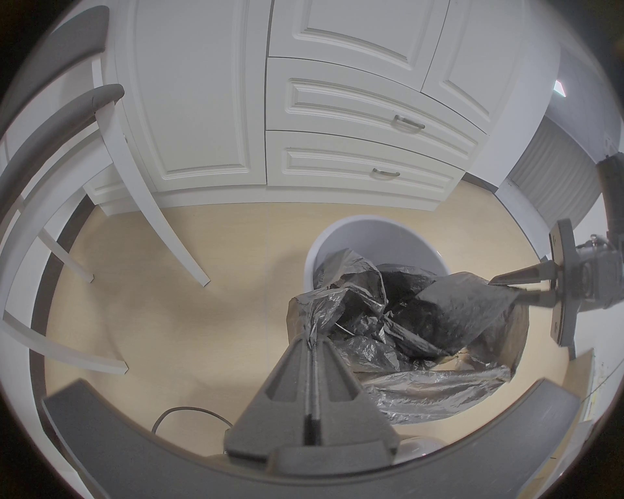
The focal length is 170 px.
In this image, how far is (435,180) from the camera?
56.0cm

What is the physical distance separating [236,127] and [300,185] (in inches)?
10.35

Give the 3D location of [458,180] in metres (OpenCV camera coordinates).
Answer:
(0.643, -0.305, 0.555)

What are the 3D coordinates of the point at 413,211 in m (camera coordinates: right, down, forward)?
(0.475, -0.180, 0.702)

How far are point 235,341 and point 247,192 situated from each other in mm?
459

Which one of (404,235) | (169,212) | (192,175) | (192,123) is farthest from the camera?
(169,212)

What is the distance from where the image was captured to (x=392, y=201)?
659 millimetres

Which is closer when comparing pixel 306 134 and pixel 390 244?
pixel 390 244

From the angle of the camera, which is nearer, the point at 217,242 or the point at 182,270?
the point at 182,270

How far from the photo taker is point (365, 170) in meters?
0.51

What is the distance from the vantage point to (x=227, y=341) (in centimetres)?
32.6

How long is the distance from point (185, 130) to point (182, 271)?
38.8 centimetres

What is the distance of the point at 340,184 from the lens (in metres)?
0.56

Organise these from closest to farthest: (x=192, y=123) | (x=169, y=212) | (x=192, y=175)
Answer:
1. (x=192, y=123)
2. (x=192, y=175)
3. (x=169, y=212)

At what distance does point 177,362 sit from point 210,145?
0.56m

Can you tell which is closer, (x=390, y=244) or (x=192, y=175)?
(x=390, y=244)

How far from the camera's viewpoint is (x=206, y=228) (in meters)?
0.49

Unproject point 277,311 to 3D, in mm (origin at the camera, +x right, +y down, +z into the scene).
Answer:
(-82, 148, 387)

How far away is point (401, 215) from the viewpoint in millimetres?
666

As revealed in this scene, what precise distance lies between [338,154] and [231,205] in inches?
15.89

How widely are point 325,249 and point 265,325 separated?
10.12 inches

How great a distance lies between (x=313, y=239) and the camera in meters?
0.53

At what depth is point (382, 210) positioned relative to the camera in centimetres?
66.2
